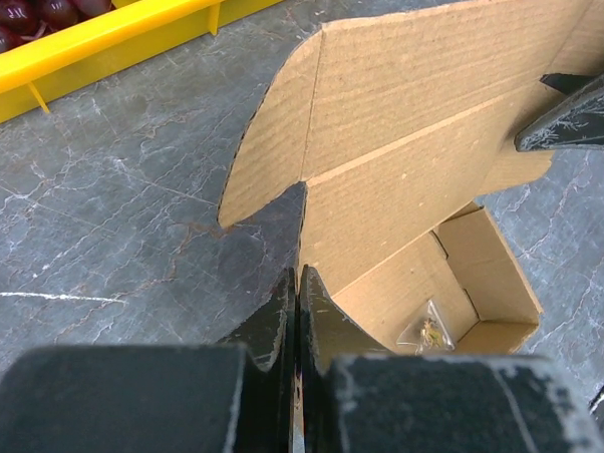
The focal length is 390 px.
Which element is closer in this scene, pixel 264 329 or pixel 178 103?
pixel 264 329

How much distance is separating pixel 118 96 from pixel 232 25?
4.13 inches

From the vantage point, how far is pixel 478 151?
0.698 ft

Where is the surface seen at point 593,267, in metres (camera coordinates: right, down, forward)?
(0.282, 0.039, 0.375)

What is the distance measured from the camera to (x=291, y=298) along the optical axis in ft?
0.37

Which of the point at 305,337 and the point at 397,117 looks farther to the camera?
the point at 397,117

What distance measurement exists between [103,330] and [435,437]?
0.809 feet

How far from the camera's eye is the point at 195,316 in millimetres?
252

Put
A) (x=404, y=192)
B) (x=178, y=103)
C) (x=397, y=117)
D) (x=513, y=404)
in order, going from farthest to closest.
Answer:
1. (x=178, y=103)
2. (x=404, y=192)
3. (x=397, y=117)
4. (x=513, y=404)

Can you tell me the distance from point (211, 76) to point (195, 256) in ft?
0.44

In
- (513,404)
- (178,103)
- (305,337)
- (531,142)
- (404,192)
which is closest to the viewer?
(513,404)

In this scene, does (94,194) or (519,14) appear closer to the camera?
(519,14)

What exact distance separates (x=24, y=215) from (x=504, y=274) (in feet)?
1.05

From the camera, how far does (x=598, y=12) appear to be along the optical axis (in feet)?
0.62

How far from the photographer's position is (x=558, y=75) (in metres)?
0.21

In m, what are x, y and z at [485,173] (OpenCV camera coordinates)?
(0.115, -0.033, 0.244)

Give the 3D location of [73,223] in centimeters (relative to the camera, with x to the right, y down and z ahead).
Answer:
(-14.0, -0.2, 24.1)

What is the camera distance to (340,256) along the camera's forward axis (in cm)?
18.3

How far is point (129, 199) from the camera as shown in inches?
10.00

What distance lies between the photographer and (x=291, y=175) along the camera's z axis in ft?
0.40

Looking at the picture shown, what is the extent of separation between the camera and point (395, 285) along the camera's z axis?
295 millimetres

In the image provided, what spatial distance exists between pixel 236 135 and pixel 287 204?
0.06 m

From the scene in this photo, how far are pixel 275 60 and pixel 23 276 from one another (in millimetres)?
228
